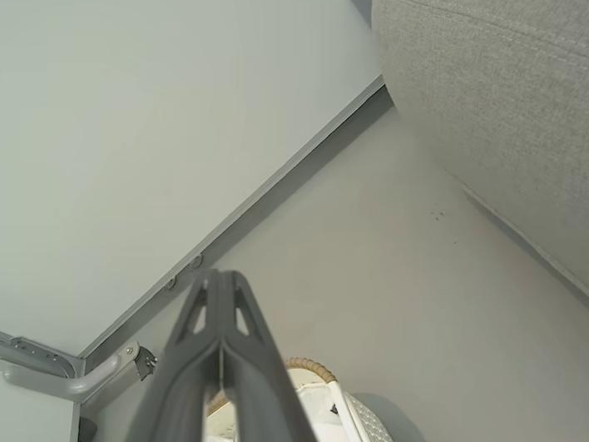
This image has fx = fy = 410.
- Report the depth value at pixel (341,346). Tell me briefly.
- Pixel (341,346) sits 61 cm from the camera.
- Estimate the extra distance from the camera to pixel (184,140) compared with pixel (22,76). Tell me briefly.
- The extra depth of pixel (184,140) over pixel (22,76) is 14 cm.
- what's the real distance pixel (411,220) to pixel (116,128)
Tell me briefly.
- Straight-line distance, pixel (411,220) to pixel (116,128): 48 cm.
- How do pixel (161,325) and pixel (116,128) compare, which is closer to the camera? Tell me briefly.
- Between pixel (161,325) and pixel (116,128), the one that comes first in depth is pixel (116,128).
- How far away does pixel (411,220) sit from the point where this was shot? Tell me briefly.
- The camera sees pixel (411,220) at a depth of 65 cm.
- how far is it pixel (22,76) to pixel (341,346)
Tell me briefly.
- As the crow flies, pixel (22,76) to pixel (341,346) is 62 cm.
